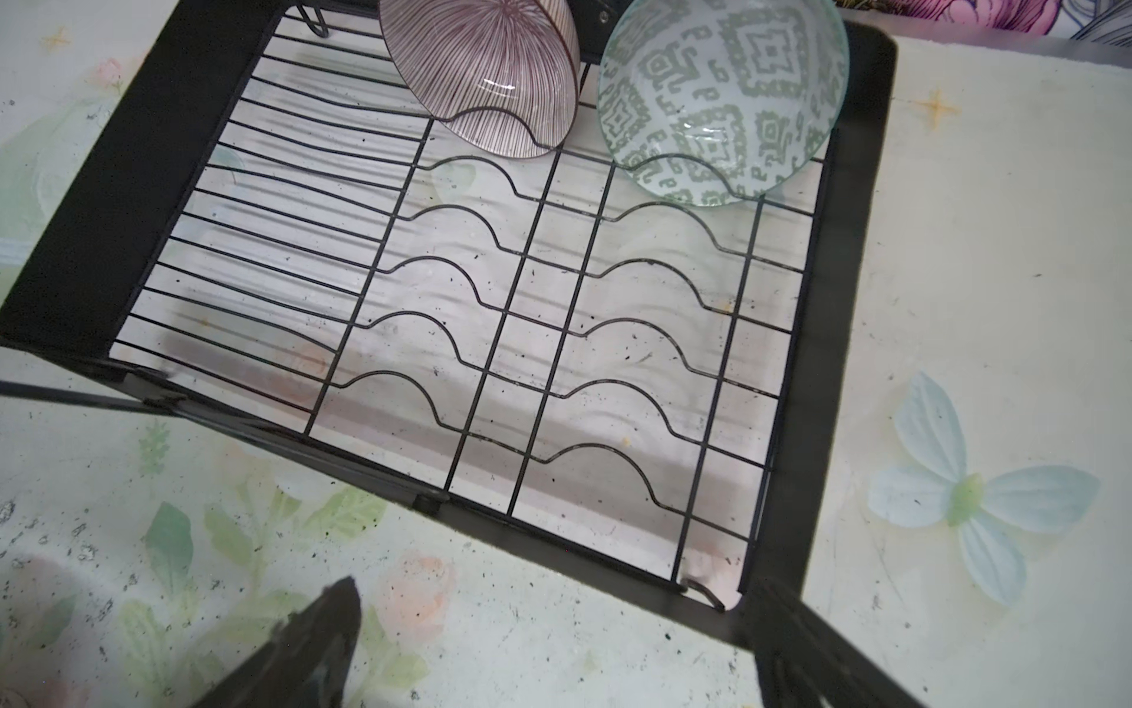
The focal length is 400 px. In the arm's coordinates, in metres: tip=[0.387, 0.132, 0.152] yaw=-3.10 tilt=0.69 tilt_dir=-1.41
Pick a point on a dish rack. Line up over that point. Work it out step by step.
Dish rack: at (544, 352)
Spot straight below the gripper: (574, 524)
Offset right in the image ≈ -0.016 m
Offset up in the image ≈ 0.094 m
Image right, in the arm's axes = (cos(yaw), sin(yaw)) = (cos(-3.10), sin(-3.10)) = (-0.999, -0.042)
Image up, in the arm's axes = (-sin(yaw), cos(yaw)) = (0.042, -0.999)
Move = offset right · image right + offset up · image up = -0.016 · (-0.999, -0.042) + 0.094 · (0.042, -0.999) = (0.020, -0.093) m
Target = tip + move = (0.387, 0.132) + (0.020, -0.093) = (0.407, 0.039) m
Length of the move = √(0.020² + (-0.093)²) = 0.095 m
Already lined up (within 0.02 m)? 0.095 ≥ 0.02, so no
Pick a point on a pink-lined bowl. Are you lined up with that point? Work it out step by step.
Pink-lined bowl: at (485, 57)
Spot straight below the gripper: (574, 524)
Offset right in the image ≈ -0.050 m
Offset up in the image ≈ 0.267 m
Image right, in the arm's axes = (cos(yaw), sin(yaw)) = (cos(-3.10), sin(-3.10)) = (-0.999, -0.042)
Image up, in the arm's axes = (-sin(yaw), cos(yaw)) = (0.042, -0.999)
Move = offset right · image right + offset up · image up = -0.050 · (-0.999, -0.042) + 0.267 · (0.042, -0.999) = (0.061, -0.265) m
Target = tip + move = (0.387, 0.132) + (0.061, -0.265) = (0.448, -0.133) m
Length of the move = √(0.061² + (-0.265)²) = 0.272 m
Lined up (within 0.02 m)? 0.272 ≥ 0.02, so no
